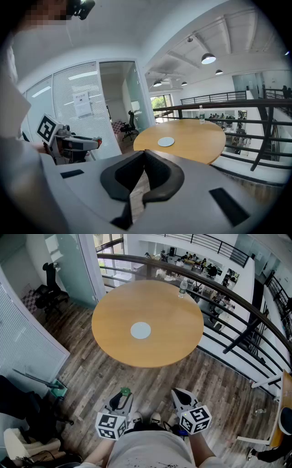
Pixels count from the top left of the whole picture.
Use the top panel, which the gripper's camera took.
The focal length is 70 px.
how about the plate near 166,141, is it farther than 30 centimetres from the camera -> Yes.
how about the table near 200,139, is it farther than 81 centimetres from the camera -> No.
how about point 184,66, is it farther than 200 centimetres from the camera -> Yes.
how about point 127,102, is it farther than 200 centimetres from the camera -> Yes.
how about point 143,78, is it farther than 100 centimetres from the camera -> Yes.
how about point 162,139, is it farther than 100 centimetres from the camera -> No.
